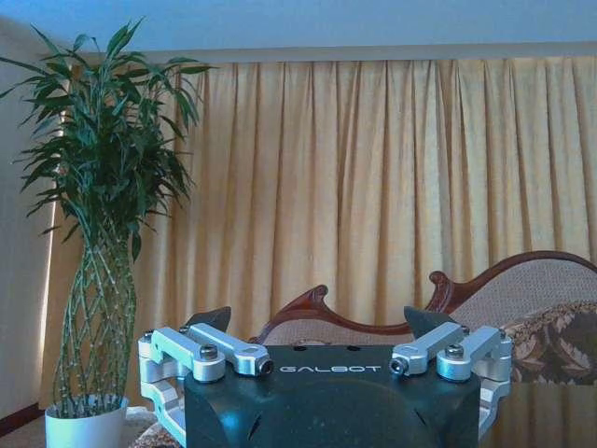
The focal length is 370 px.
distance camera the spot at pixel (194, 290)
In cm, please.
231
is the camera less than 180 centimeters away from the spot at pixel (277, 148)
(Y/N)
N
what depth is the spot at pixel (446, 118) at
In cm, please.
237
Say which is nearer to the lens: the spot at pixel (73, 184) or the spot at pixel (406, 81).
spot at pixel (73, 184)
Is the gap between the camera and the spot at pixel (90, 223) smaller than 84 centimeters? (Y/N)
N
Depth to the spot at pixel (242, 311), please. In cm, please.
232
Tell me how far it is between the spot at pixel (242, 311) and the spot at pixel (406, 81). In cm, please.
183
